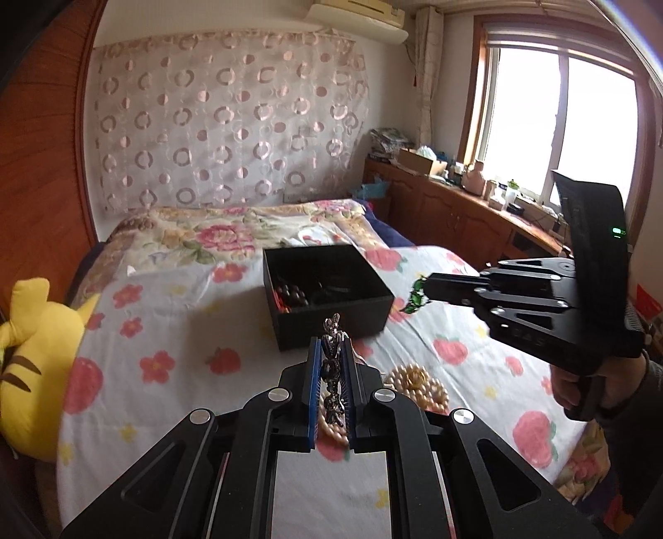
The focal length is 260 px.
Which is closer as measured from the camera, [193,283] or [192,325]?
[192,325]

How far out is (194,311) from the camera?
289mm

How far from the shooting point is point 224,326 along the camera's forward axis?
27.9cm

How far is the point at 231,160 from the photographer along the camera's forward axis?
5.672 ft

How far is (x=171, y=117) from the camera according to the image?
1307mm

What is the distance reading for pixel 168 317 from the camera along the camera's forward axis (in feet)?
0.894

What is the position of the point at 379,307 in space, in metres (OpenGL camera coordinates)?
(0.051, -0.027, -0.268)

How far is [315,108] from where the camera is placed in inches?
67.71

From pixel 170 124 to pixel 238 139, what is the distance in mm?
577

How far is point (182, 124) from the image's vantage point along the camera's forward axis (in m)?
1.382

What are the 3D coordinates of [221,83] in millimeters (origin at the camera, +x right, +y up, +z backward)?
(-808, 1467, -1323)

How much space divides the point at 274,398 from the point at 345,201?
1.527 meters

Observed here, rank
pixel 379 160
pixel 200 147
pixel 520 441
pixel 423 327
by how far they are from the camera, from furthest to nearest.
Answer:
1. pixel 379 160
2. pixel 200 147
3. pixel 423 327
4. pixel 520 441

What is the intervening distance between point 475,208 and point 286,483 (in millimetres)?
1559

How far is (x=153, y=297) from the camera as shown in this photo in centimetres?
29.7

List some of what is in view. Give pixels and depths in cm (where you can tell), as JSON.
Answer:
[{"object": "silver chain necklace", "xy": [334, 365]}, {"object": "pearl necklace", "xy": [419, 383]}, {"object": "yellow plush toy", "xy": [33, 352]}, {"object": "black open box", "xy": [327, 290], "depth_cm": 32.8}, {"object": "folded floral quilt", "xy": [232, 236], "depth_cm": 105.2}, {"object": "wooden cabinet", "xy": [456, 207], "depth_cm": 141.9}]

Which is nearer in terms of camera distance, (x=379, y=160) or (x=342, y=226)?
(x=342, y=226)

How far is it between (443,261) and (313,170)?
1830 mm
